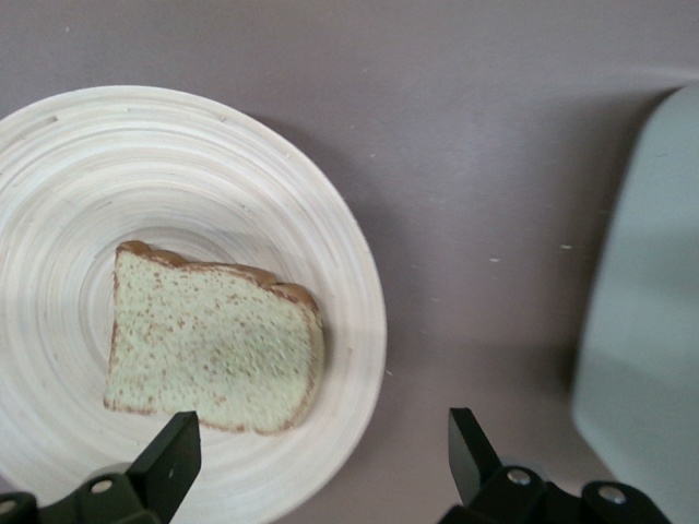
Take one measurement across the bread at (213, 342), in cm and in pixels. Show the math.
Physical size ~ 14.5 cm
Opposite edges: (113, 323), (323, 363)
Size in pixels = sqrt((323 - 113)**2 + (363 - 323)**2) = 214 px
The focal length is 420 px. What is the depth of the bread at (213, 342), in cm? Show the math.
Depth = focal length * physical size / size in pixels = 420 * 14.5 / 214 = 28.5 cm
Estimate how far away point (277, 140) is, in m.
0.24
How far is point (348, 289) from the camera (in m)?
0.26
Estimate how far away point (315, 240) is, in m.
0.26
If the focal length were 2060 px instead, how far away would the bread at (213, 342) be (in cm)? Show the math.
Depth = focal length * physical size / size in pixels = 2060 * 14.5 / 214 = 139.6 cm
